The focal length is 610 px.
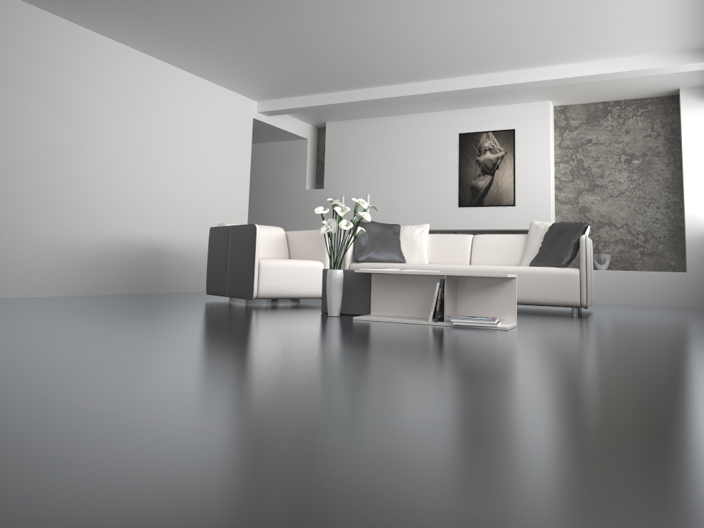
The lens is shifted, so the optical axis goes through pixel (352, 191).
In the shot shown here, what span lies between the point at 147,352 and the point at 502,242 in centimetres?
435

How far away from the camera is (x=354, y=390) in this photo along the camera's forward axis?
162 centimetres

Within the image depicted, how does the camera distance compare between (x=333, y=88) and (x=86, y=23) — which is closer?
(x=86, y=23)

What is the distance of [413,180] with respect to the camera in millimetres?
8385

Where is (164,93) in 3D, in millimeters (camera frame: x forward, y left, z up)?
(6604, 2044, 1071)

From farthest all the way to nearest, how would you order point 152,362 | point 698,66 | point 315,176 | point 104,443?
point 315,176 > point 698,66 > point 152,362 > point 104,443

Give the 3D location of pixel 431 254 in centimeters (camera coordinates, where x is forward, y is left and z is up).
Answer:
(617, -81, -65)

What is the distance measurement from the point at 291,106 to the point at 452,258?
10.2ft

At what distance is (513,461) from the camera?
1050 millimetres

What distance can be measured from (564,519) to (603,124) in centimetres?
749

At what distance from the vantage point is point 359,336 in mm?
2907

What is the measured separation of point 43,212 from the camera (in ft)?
17.3

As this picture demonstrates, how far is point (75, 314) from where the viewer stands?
3631mm

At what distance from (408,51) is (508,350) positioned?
4.12 m

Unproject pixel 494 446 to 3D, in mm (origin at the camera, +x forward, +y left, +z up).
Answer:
(1137, -268, -479)

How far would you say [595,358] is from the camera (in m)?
2.38

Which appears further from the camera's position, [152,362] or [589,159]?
[589,159]

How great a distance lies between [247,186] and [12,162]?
10.5ft

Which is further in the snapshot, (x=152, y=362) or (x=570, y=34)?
(x=570, y=34)

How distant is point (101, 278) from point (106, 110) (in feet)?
5.33

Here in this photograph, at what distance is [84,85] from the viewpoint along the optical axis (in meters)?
5.69

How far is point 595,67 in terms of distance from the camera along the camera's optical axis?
20.3 ft

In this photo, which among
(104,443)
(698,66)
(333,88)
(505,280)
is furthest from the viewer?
(333,88)
